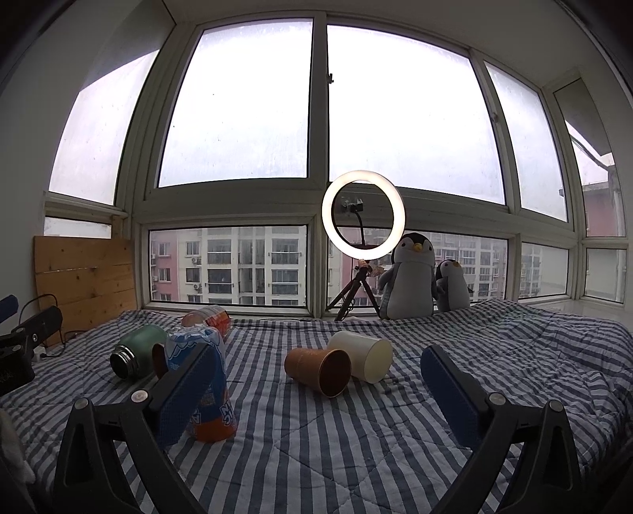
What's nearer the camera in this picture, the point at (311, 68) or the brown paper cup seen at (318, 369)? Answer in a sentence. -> That's the brown paper cup seen at (318, 369).
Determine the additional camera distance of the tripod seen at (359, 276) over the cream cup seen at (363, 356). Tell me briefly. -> Looks like 372mm.
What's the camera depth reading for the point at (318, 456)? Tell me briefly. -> Estimated at 193mm.
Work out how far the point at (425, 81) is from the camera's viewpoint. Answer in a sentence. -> The depth is 776mm.
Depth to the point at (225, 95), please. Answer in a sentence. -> The depth is 727mm.
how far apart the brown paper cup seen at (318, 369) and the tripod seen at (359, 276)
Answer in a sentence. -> They're about 441mm apart.
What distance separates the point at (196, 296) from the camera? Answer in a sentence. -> The depth is 827mm.
